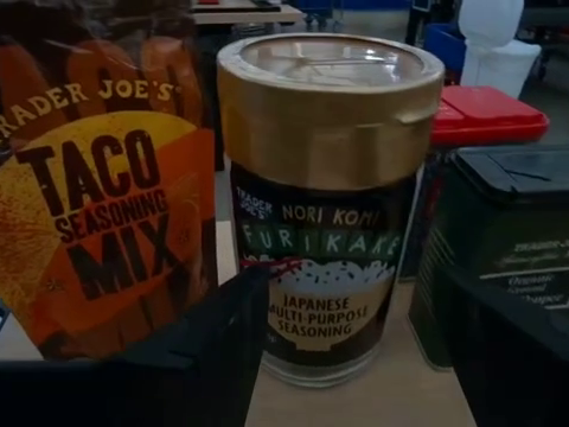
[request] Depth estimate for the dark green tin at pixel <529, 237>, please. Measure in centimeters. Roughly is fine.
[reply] Maybe 11 cm.
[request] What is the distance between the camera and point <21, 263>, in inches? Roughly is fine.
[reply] About 5 in.
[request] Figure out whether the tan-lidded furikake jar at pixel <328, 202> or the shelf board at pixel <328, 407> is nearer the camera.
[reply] The tan-lidded furikake jar is the nearer one.
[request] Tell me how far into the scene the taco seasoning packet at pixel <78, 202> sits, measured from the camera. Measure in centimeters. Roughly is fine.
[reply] 12 cm, roughly.
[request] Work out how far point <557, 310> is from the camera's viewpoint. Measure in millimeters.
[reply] I'd say 131 mm.
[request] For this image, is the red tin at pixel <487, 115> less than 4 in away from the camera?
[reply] No
